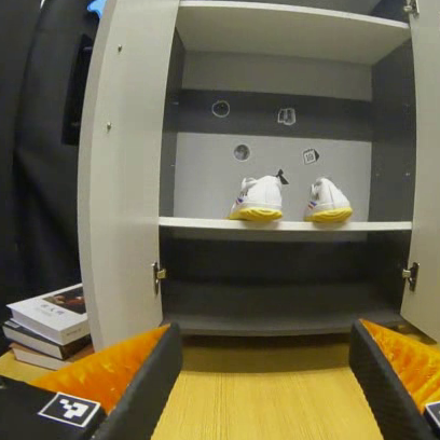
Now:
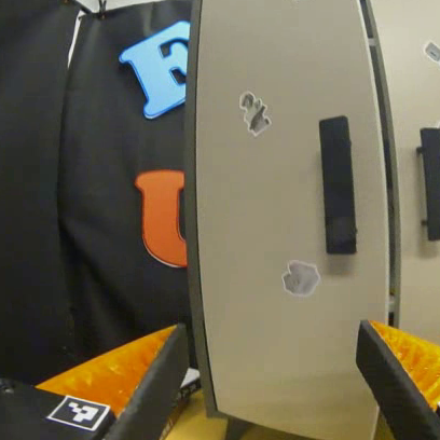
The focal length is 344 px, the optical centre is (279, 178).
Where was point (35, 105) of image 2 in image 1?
[6, 44]
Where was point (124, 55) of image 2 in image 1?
[92, 5]
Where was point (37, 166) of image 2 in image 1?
[0, 100]
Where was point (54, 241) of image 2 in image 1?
[7, 171]
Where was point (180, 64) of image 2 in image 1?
hidden
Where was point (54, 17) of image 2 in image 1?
out of view
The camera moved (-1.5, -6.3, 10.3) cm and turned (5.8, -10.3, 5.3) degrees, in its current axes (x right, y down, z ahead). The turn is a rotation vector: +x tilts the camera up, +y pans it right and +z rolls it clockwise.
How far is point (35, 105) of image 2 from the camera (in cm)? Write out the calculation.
Match in image 1: (6, 44)
Lens distortion: too large to triangulate
Depth by eye ≈ 72.0 cm
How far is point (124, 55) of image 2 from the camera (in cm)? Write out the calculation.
Match in image 1: (92, 5)
Lens distortion: too large to triangulate
Depth by eye ≈ 90.1 cm
